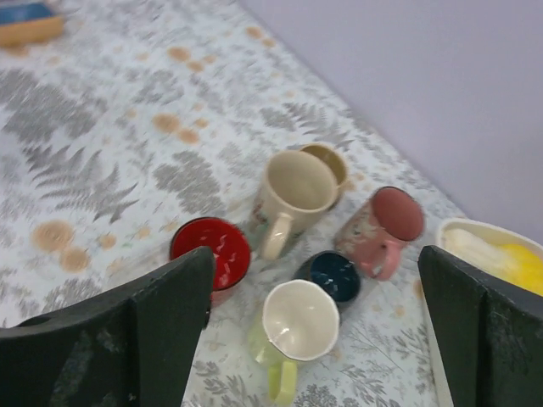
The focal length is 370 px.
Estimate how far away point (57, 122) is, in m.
0.510
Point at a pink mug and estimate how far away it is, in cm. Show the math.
Location: (385, 225)
Edges: (359, 210), (403, 248)
Size in the image = √((403 - 359)² + (248 - 210)²) = 58 px
Actual size ≈ 7.9 cm
Depth = focal length × actual size / size in the image = 370 × 7.9 / 58 = 50.4 cm
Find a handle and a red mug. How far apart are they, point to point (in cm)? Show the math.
Handle: pixel (278, 231), depth ≈ 40.5 cm
Red mug: pixel (210, 232), depth ≈ 41.5 cm
Gap across the image ≈ 7.8 cm
Depth gap = 41.5 - 40.5 = 1.0 cm
Distance = √(gap across the image² + depth gap²) = √(7.8² + 1.0²) = 7.9 cm
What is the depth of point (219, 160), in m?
0.583
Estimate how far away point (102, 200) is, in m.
0.475
